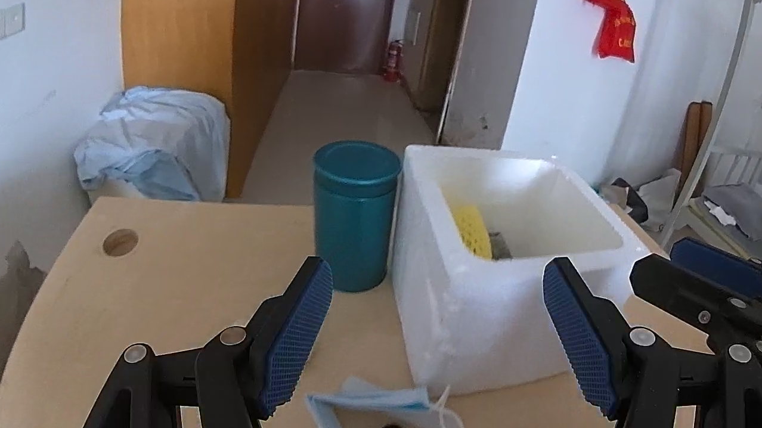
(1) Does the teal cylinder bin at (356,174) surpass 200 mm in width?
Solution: no
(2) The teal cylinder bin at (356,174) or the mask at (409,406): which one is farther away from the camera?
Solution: the teal cylinder bin
